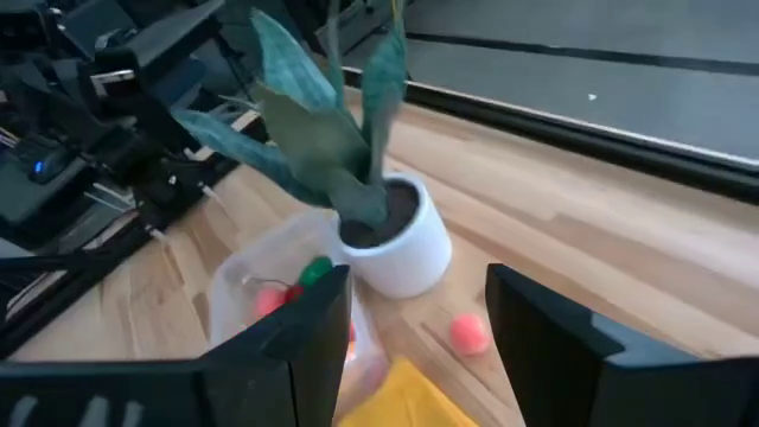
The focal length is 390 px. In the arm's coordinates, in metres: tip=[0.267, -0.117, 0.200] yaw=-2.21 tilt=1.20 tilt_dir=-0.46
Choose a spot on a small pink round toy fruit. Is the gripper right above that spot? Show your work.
Small pink round toy fruit: pixel (470, 338)
Where the gripper would land: below the image
Offset right in the image ≈ -0.028 m
Offset up in the image ≈ 0.079 m
Image right, in the arm's axes = (cos(yaw), sin(yaw)) = (cos(-2.21), sin(-2.21)) = (-0.597, -0.803)
Image up, in the arm's axes = (-sin(yaw), cos(yaw)) = (0.803, -0.597)
Move = offset right × image right + offset up × image up = -0.028 × (-0.597, -0.803) + 0.079 × (0.803, -0.597) = (0.080, -0.025) m
New position = tip + move = (0.267, -0.117) + (0.080, -0.025) = (0.347, -0.142) m
Length of the move = √(0.080² + (-0.025)²) = 0.084 m
Lined up (within 0.02 m)? 0.084 ≥ 0.02, so no
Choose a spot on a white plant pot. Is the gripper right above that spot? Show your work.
White plant pot: pixel (401, 266)
Where the gripper would land: below the image
Offset right in the image ≈ -0.070 m
Offset up in the image ≈ 0.139 m
Image right, in the arm's axes = (cos(yaw), sin(yaw)) = (cos(-2.21), sin(-2.21)) = (-0.597, -0.803)
Image up, in the arm's axes = (-sin(yaw), cos(yaw)) = (0.803, -0.597)
Move = offset right × image right + offset up × image up = -0.070 × (-0.597, -0.803) + 0.139 × (0.803, -0.597) = (0.153, -0.027) m
New position = tip + move = (0.267, -0.117) + (0.153, -0.027) = (0.420, -0.144) m
Length of the move = √(0.153² + (-0.027)²) = 0.155 m
Lined up (within 0.02 m)? 0.155 ≥ 0.02, so no
